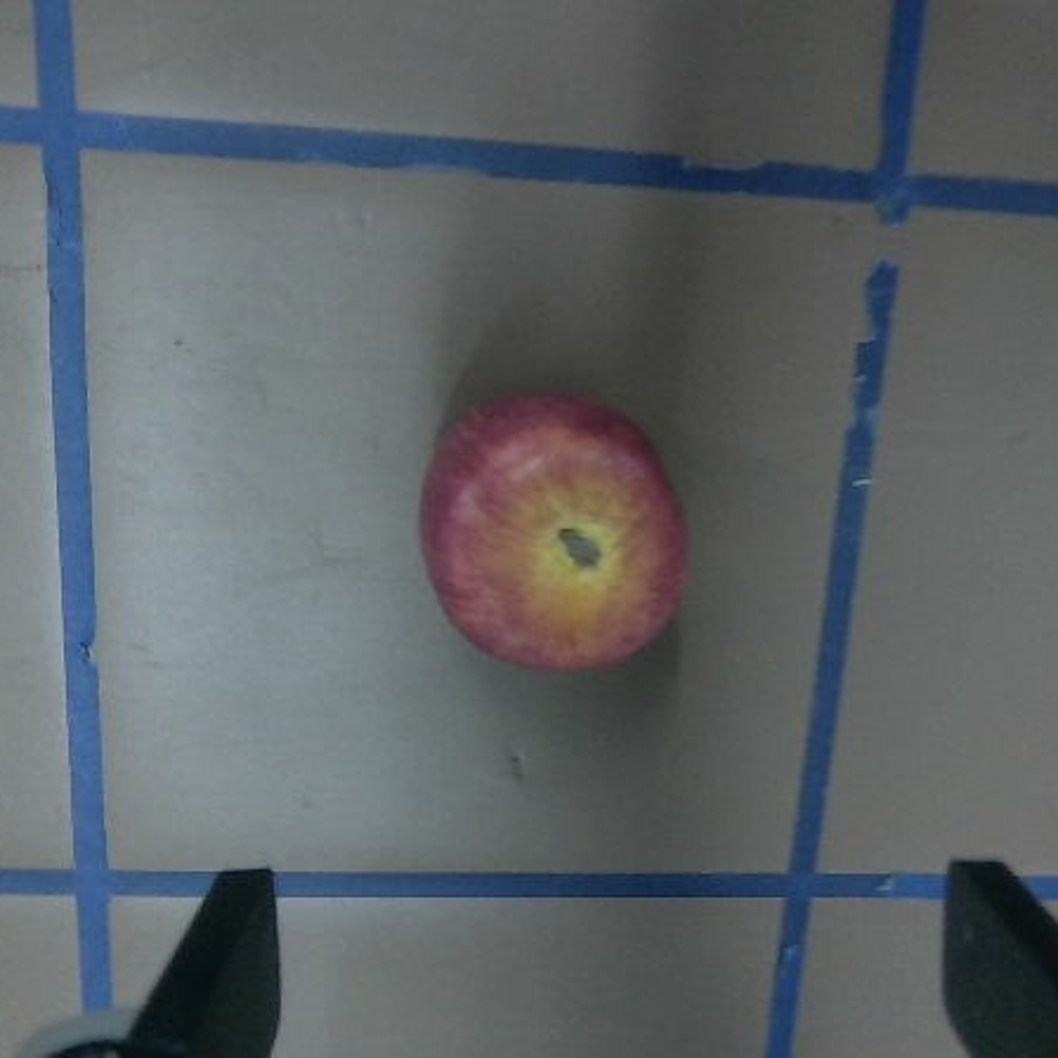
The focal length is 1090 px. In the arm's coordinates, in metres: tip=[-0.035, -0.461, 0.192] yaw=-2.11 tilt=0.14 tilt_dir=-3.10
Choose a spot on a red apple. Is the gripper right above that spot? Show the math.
Red apple: pixel (551, 525)
Going straight down, the gripper lands at: (530, 607)
Gap right in the picture ≈ 0.006 m
Gap up in the picture ≈ 0.021 m
Picture right, in the arm's axes = (cos(yaw), sin(yaw)) = (cos(-2.11), sin(-2.11)) = (-0.513, -0.858)
Picture up, in the arm's axes = (-sin(yaw), cos(yaw)) = (0.858, -0.513)
Move = gap right × picture right + gap up × picture up = 0.006 × (-0.513, -0.858) + 0.021 × (0.858, -0.513) = (0.015, -0.016) m
New position = tip + move = (-0.035, -0.461) + (0.015, -0.016) = (-0.020, -0.477) m
Distance to move = √(0.015² + (-0.016)²) = 0.022 m
Lined up (within 0.02 m)? 0.022 ≥ 0.02, so no
